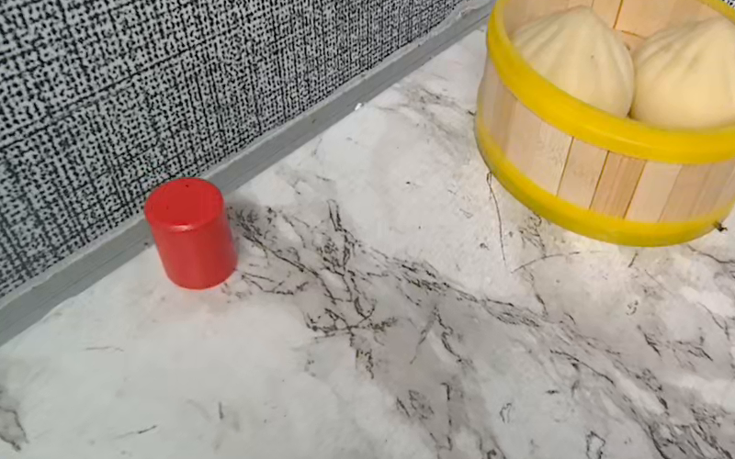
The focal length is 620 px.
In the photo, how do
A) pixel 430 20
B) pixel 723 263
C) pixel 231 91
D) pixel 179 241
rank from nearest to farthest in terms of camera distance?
pixel 179 241
pixel 723 263
pixel 231 91
pixel 430 20

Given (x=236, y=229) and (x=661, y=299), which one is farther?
(x=236, y=229)

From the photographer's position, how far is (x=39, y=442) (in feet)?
0.800

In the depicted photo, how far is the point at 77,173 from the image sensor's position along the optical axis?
13.85 inches

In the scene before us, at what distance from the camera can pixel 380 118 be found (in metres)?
0.367

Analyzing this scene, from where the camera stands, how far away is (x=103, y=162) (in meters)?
0.360

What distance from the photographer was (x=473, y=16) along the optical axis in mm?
552

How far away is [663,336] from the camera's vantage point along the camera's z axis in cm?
26.4

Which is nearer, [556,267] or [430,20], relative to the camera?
[556,267]

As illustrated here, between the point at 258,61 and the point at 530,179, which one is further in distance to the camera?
the point at 258,61

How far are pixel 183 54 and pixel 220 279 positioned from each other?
0.138 meters

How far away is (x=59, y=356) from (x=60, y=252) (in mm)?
111

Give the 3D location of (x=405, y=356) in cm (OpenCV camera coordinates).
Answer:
(1.9, 5.1, 26.2)

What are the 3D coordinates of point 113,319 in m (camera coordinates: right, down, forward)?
(-0.100, 0.036, 0.278)

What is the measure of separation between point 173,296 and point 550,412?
16.7 cm

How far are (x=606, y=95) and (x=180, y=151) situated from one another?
248mm

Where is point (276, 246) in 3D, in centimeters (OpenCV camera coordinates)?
(-3.9, 0.8, 30.3)

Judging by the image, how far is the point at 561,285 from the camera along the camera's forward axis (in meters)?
0.285

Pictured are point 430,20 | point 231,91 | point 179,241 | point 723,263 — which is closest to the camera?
point 179,241

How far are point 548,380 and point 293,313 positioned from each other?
114 millimetres

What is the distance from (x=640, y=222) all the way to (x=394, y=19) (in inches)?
10.73

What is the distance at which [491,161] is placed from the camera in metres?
0.335

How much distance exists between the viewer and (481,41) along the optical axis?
42.3 centimetres
